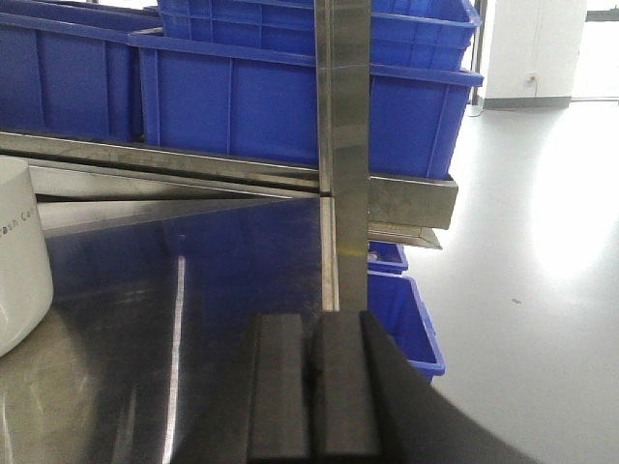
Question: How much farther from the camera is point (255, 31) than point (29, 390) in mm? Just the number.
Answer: 311

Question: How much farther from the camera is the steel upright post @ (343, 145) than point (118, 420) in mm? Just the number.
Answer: 303

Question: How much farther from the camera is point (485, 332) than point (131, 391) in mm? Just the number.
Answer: 1369

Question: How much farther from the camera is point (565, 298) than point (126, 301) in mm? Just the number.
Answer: 1450

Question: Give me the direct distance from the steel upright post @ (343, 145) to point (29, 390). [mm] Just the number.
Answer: 409

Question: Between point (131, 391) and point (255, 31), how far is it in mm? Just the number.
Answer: 475

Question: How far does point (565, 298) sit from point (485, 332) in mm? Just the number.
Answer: 422

